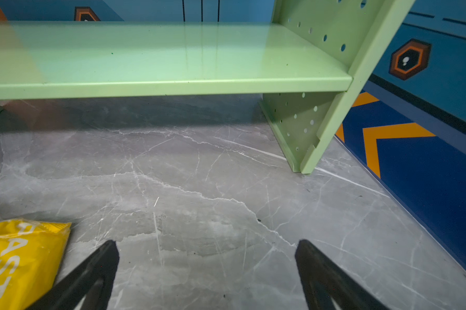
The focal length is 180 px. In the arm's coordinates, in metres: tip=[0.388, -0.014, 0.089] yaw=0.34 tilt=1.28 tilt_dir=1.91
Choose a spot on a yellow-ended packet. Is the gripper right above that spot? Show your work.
Yellow-ended packet: pixel (14, 250)
Where the gripper would land: (206, 284)
Offset right in the image ≈ -0.155 m
Offset up in the image ≈ 0.017 m
Image right, in the arm's axes = (cos(yaw), sin(yaw)) = (cos(0.34), sin(0.34)) = (0.943, 0.333)
Image up, in the arm's axes = (-sin(yaw), cos(yaw)) = (-0.333, 0.943)
Move = offset right × image right + offset up × image up = -0.155 × (0.943, 0.333) + 0.017 × (-0.333, 0.943) = (-0.152, -0.036) m
Goal = tip + move = (0.388, -0.014) + (-0.152, -0.036) = (0.236, -0.050) m
Length of the move = √((-0.152)² + (-0.036)²) = 0.156 m
Lined up (within 0.02 m)? 0.156 ≥ 0.02, so no
